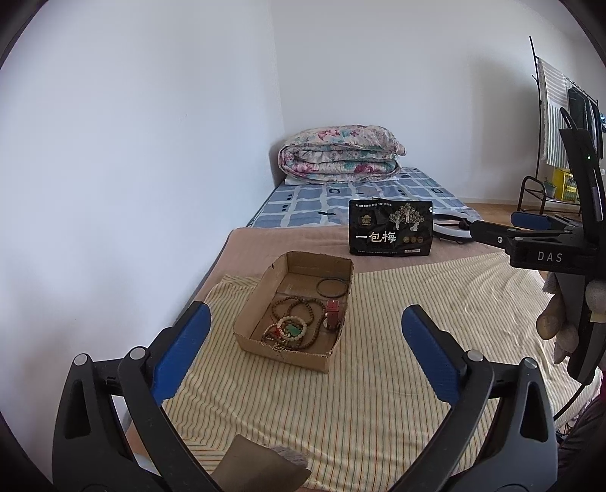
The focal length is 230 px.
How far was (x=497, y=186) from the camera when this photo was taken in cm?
160.9

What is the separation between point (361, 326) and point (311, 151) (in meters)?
1.081

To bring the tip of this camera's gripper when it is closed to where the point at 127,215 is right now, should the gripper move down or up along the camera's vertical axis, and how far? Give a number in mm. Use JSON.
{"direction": "up", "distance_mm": 77}

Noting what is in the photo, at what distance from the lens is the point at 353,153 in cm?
125.8

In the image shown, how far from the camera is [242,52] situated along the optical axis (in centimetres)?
78.3

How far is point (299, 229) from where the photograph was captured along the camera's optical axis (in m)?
0.799

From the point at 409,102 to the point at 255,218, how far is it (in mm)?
1475

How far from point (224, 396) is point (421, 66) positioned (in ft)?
6.984

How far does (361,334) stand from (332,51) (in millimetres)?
1820

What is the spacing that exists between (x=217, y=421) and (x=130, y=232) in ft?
1.175

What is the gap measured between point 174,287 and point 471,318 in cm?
66.1

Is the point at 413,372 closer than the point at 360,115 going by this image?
Yes

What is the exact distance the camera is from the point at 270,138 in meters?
1.276

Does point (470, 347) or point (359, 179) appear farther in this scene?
point (359, 179)

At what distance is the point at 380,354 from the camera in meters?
0.352

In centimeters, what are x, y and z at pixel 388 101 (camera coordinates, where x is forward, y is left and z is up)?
(146.3, -64.0, 103.5)

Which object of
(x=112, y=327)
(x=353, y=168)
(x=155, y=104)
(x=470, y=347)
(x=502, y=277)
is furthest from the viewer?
(x=353, y=168)

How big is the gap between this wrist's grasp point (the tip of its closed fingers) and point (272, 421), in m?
0.270

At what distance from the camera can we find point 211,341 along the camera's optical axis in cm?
40.2

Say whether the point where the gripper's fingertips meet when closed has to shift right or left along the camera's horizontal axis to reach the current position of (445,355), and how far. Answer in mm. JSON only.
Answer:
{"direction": "right", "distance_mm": 55}

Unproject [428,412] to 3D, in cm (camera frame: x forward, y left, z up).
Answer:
(23.7, -18.6, -25.9)

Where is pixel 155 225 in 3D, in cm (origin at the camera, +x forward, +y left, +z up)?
(42.2, 31.2, 2.7)

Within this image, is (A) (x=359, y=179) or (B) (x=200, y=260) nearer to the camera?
(B) (x=200, y=260)

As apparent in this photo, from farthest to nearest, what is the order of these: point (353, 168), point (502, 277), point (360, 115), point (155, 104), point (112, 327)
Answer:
point (360, 115) → point (353, 168) → point (502, 277) → point (155, 104) → point (112, 327)

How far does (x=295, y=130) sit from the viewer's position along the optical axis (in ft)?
5.454

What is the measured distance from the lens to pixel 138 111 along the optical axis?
326 mm

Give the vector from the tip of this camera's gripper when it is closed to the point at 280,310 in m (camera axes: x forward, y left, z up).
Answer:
(0.337, 0.047, -0.113)
